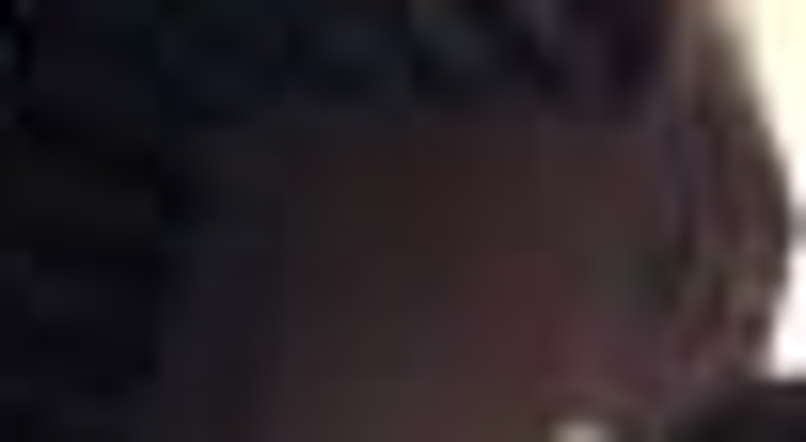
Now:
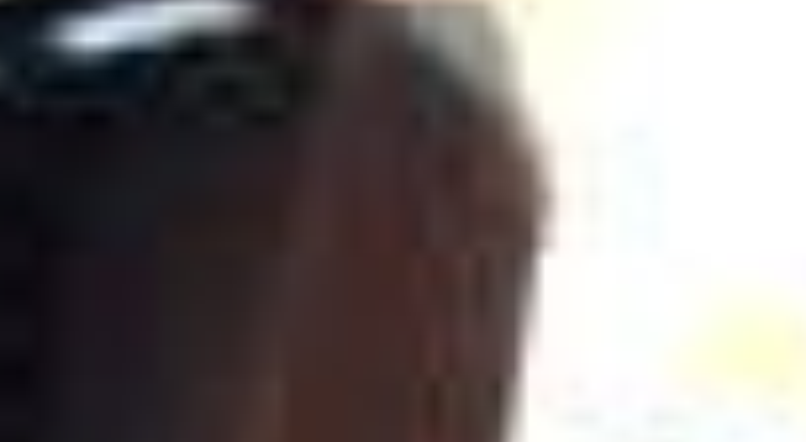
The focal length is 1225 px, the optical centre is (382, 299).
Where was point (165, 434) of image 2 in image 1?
[302, 439]
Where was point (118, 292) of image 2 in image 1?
[248, 270]
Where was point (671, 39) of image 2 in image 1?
out of view
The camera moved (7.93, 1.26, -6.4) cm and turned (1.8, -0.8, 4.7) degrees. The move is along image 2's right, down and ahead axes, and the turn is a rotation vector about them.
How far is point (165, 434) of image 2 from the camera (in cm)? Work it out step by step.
Match in image 1: (302, 439)
Lens distortion: small
With the camera's turn undone = (302, 439) rotated by (-1.8, 0.8, -4.7) degrees = (332, 483)
Parallax in x = 332 − 165 = 167 px
Pixels from centre = 332 − 382 = -50 px
Depth = (focal length × move right − pixels from centre × move ahead) / parallax = (1225 × 7.93 − (-50) × (-6.4)) / 167 = (9714.25 − 320) / 167 = 9394.25 / 167 = 56.3 cm
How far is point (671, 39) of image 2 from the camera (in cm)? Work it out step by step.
Match in image 1: out of view, so can't triangulate
Depth by eye ≈ 44.3 cm
